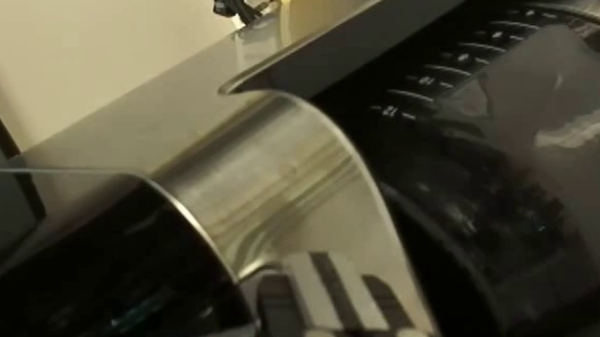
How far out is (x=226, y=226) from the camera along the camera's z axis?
0.560 ft

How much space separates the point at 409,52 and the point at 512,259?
9.0cm

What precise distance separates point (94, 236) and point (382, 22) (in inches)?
5.79

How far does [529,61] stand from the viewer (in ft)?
0.964

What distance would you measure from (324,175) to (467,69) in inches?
4.95

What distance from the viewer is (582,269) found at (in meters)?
0.250

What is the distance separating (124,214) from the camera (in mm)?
175

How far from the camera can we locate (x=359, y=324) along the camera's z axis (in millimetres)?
140

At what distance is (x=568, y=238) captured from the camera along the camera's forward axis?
25.4 cm

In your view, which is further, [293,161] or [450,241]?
[450,241]

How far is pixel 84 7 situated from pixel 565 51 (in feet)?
1.209

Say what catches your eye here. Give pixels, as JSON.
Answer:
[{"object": "silver band", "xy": [280, 171]}]

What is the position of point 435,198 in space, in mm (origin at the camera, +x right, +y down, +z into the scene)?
(42, 10, 252)

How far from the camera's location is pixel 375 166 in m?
0.260

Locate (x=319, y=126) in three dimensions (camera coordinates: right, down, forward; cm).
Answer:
(0.4, -1.0, 19.1)

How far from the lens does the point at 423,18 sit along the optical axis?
11.55 inches

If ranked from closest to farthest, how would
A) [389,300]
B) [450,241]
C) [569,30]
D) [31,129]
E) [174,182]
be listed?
[389,300] → [174,182] → [450,241] → [569,30] → [31,129]

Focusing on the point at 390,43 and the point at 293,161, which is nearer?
the point at 293,161
